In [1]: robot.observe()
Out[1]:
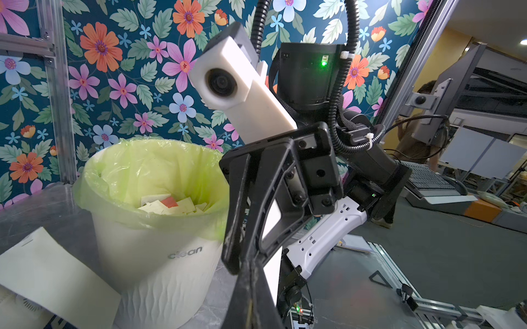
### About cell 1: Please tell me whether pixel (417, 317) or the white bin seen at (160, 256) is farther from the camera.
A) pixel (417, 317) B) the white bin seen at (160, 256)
A

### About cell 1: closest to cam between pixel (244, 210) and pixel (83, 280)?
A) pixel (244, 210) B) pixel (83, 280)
A

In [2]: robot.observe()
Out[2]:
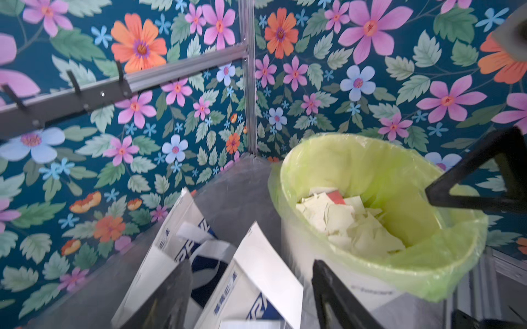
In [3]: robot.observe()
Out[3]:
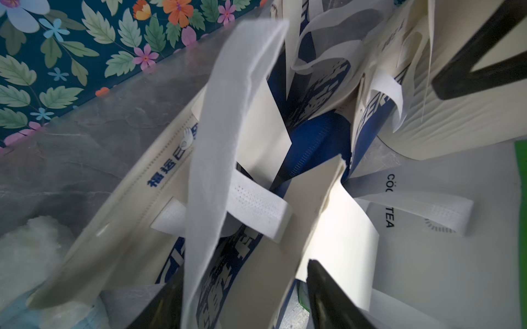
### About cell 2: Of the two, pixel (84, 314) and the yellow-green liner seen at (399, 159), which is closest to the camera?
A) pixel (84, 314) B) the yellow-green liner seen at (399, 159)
B

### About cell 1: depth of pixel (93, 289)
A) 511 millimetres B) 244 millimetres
B

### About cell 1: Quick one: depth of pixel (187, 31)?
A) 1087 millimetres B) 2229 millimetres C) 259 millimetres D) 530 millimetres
D

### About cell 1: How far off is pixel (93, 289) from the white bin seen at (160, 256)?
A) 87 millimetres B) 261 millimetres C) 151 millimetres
A

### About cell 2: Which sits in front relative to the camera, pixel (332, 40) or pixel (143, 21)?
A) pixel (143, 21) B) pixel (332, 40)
A

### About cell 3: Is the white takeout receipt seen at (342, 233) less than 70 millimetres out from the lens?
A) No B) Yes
A

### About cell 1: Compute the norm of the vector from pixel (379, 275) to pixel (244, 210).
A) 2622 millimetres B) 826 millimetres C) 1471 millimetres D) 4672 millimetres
B

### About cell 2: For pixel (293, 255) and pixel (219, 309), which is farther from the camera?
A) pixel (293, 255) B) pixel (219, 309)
A

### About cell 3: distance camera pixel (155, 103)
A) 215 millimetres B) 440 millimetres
B

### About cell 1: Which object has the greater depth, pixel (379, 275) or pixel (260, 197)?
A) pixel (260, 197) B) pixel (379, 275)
B

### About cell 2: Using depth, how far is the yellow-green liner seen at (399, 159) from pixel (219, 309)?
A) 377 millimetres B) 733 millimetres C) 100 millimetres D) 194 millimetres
A

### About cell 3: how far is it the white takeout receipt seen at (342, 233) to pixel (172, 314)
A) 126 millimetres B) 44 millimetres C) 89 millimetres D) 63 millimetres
A

